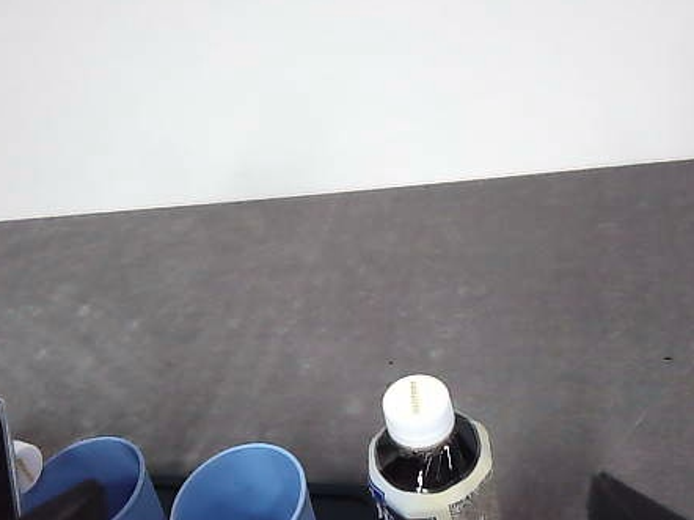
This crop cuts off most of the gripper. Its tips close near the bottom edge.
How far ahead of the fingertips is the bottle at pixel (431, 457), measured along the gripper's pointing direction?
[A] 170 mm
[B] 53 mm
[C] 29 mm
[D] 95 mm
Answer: A
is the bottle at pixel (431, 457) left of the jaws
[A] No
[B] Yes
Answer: A
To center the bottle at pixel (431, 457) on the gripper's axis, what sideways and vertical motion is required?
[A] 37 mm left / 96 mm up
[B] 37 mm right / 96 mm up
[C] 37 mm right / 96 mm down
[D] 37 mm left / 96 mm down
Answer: C
